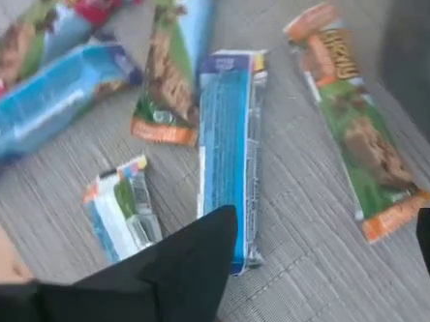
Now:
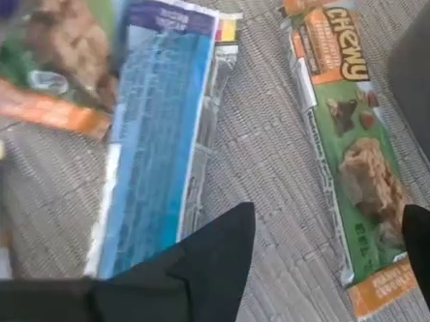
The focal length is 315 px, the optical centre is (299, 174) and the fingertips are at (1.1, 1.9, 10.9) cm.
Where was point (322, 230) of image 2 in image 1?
[341, 186]
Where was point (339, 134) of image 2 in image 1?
[339, 118]
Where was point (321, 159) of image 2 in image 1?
[332, 136]
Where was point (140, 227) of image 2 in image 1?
[223, 192]
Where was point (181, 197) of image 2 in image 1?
[243, 173]
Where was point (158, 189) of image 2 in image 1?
[229, 169]
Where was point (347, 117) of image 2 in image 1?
[343, 105]
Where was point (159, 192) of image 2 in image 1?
[230, 171]
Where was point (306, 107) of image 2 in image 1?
[317, 104]
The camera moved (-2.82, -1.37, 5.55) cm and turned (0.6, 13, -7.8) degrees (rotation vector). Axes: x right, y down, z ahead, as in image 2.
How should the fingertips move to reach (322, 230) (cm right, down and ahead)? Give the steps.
In image 1: (341, 186)
Lens distortion: small
Corrected for the turn = (341, 186) rotated by (-0.6, -13, 7.8) degrees = (267, 190)
Parallax in x = 267 - 322 = -55 px
Pixels from centre = 267 - 299 = -32 px
Depth = (focal length × move right - pixels from centre × move ahead) / parallax = (315 × (-2.82) - (-32) × 5.55) / (-55) = (-888.3 - (-177.6)) / (-55) = -710.7 / (-55) = 12.9 cm
Right of the camera = (x - centre x) × depth / focal length = (322 - 299) × 12.9 / 315 = 0.9 cm
Down from the camera = (y - centre y) × depth / focal length = (230 - 174) × 12.9 / 315 = 2.3 cm
Offset = (right, down, depth) - fingertips = (0.9, 2.3, 12.9) - (1.1, 1.9, 10.9) = (-0.2, 0.4, 2.0) cm
Would the fingertips close on that exact spot? no
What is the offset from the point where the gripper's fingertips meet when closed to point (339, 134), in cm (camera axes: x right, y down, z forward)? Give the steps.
In image 1: (339, 118)
Lens distortion: small
Corrected for the turn = (339, 118) rotated by (-0.6, -13, 7.8) degrees = (274, 123)
Parallax in x = 274 - 339 = -65 px
Pixels from centre = 274 - 299 = -25 px
Depth = (focal length × move right - pixels from centre × move ahead) / parallax = (315 × (-2.82) - (-25) × 5.55) / (-65) = (-888.3 - (-138.75)) / (-65) = -749.55 / (-65) = 11.5 cm
Right of the camera = (x - centre x) × depth / focal length = (339 - 299) × 11.5 / 315 = 1.5 cm
Down from the camera = (y - centre y) × depth / focal length = (134 - 174) × 11.5 / 315 = -1.5 cm
Offset = (right, down, depth) - fingertips = (1.5, -1.5, 11.5) - (1.1, 1.9, 10.9) = (0.4, -3.4, 0.6) cm
Would the fingertips close on that exact spot? no
